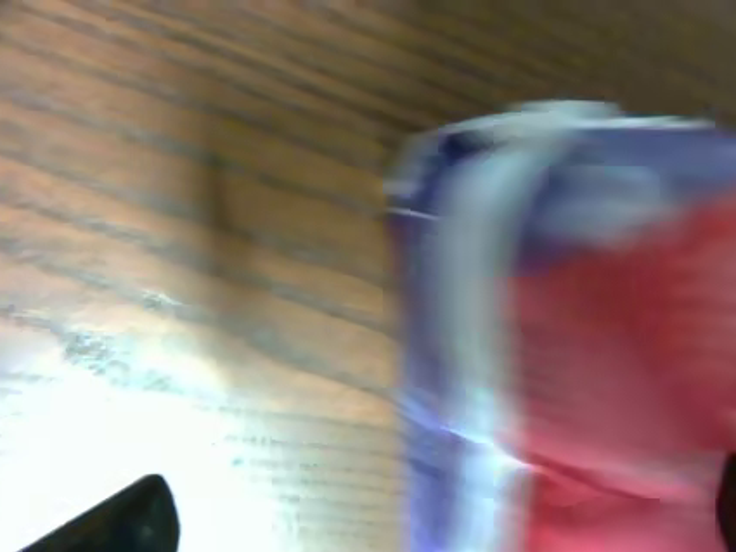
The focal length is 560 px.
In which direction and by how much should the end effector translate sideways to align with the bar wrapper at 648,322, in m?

It's 0.070 m right.

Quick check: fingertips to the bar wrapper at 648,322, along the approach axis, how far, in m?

Approximately 0.095 m.

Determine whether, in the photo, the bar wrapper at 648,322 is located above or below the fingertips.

The bar wrapper at 648,322 appears above the fingertips in the photo.

